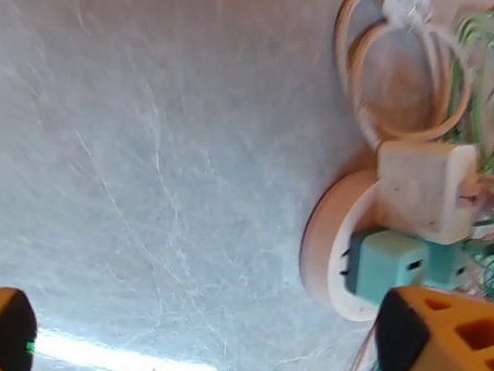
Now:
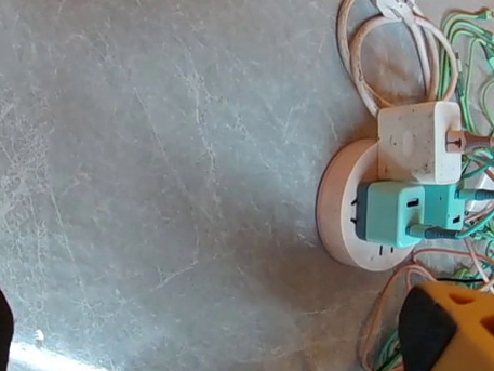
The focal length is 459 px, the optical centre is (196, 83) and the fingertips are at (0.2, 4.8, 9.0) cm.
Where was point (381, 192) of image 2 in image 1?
[378, 250]
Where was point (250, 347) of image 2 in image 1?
out of view
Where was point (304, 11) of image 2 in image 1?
[294, 19]
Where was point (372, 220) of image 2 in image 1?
[365, 277]
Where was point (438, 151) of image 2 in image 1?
[448, 208]
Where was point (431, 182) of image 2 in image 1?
[437, 241]
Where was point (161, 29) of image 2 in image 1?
[111, 55]
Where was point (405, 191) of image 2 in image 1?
[407, 255]
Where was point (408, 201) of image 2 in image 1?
[409, 263]
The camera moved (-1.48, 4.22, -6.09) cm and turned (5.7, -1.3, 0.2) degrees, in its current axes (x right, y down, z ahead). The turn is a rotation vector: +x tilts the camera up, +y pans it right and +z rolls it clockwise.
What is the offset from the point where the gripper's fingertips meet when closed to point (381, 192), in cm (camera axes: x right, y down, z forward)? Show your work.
Match in image 1: (378, 250)
Lens distortion: too large to triangulate
Depth: about 27.1 cm
Right of the camera: about 11.9 cm
Down from the camera: about 7.0 cm
Offset = (right, down, depth) - fingertips = (11.9, 7.0, 27.1) - (0.2, 4.8, 9.0) = (11.7, 2.2, 18.1) cm
Between the fingers? no
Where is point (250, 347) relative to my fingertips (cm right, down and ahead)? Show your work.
Match in image 1: out of view, so can't triangulate
Depth: about 28.1 cm
Right of the camera: about 3.8 cm
Down from the camera: about 18.7 cm
Offset = (right, down, depth) - fingertips = (3.8, 18.7, 28.1) - (0.2, 4.8, 9.0) = (3.6, 13.9, 19.1) cm
Between the fingers? no
